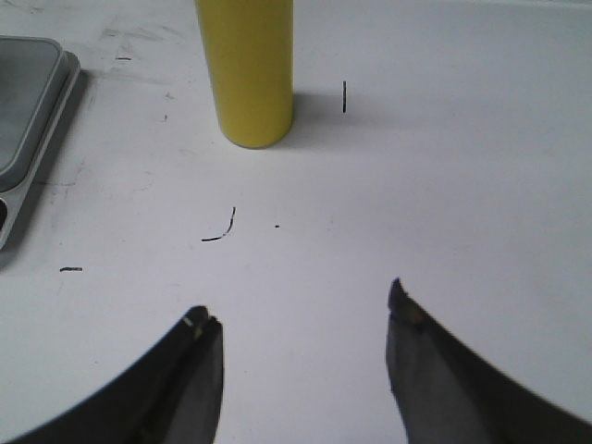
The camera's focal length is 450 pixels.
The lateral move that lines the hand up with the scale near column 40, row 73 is 208 millimeters to the left.
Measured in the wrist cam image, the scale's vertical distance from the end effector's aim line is 45 millimeters up.
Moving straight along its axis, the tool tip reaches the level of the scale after 284 millimeters.
